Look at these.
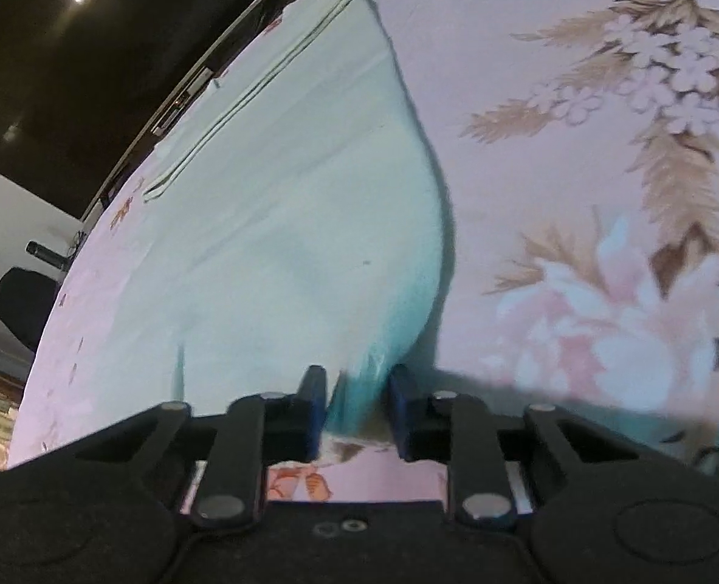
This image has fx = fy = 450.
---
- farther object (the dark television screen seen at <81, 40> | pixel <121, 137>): pixel <121, 137>
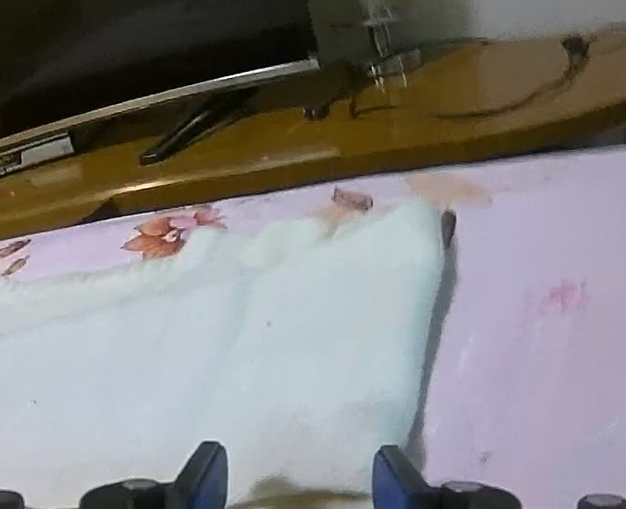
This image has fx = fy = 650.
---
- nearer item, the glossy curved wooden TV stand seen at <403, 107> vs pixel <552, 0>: the glossy curved wooden TV stand seen at <403, 107>
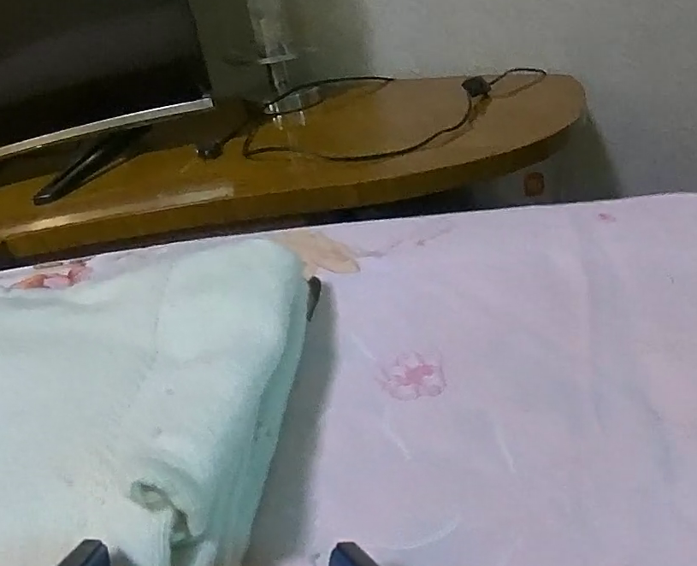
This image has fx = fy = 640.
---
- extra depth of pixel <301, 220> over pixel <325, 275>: 35.5 cm
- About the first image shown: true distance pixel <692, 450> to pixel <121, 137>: 145.1 cm
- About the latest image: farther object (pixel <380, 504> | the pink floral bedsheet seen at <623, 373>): the pink floral bedsheet seen at <623, 373>
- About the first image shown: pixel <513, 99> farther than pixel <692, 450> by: 9.7 cm
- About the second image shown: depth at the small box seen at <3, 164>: 95.0 cm
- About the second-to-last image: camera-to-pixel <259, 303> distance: 27.7 cm
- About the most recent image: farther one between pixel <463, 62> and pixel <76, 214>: pixel <463, 62>
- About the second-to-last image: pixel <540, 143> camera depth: 64.5 cm
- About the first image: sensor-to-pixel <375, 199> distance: 21.6 cm
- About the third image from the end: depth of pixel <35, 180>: 124.7 cm
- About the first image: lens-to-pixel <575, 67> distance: 16.5 cm
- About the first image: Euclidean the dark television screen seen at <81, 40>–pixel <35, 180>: 57.8 cm
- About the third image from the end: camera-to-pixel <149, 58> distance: 100.2 cm
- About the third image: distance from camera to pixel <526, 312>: 27.8 cm
